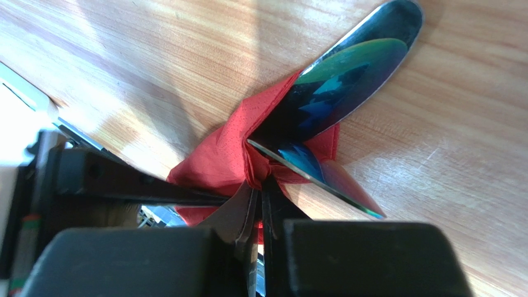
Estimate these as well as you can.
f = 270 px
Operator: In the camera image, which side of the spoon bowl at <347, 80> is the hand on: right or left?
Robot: Left
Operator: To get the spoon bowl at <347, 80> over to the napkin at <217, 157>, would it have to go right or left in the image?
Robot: Left
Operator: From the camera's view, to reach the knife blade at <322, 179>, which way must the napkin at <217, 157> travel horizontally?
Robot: Right
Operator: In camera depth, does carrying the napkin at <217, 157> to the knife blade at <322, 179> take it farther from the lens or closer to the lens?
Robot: Closer
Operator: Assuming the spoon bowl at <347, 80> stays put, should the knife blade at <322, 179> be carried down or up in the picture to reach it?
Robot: Up
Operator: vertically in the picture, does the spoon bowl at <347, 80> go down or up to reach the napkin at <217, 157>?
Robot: Down
